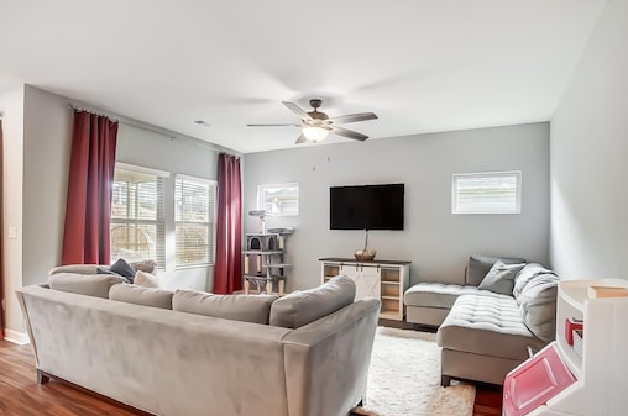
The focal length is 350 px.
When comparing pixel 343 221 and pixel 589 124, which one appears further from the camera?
pixel 343 221

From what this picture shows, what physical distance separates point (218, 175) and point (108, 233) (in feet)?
7.24

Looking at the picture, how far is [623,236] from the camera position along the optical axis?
5.69ft

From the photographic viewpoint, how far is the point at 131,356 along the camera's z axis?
2056 millimetres

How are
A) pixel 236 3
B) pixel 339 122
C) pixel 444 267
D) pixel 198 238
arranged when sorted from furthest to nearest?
pixel 198 238 → pixel 444 267 → pixel 339 122 → pixel 236 3

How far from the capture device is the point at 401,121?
15.0 ft

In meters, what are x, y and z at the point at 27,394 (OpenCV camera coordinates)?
(-2.07, 1.36, 2.50)

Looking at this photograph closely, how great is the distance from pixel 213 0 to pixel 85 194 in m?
2.88

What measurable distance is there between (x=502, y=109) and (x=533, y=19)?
1838 mm

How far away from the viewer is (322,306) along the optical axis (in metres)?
1.87

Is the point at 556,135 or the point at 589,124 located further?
the point at 556,135

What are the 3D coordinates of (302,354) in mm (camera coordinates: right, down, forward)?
(-49, 641, 1473)

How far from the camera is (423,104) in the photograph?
12.8 feet

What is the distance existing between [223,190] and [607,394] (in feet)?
18.5

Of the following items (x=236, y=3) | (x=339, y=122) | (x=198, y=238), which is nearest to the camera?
(x=236, y=3)

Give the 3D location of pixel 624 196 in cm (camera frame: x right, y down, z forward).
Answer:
(161, -6, 175)

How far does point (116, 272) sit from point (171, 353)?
5.84 feet

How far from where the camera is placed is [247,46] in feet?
9.04

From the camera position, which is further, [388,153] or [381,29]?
[388,153]

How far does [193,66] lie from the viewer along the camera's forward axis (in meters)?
3.11

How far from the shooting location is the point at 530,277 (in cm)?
319

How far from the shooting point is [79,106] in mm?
4093

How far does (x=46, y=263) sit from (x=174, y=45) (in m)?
2.70
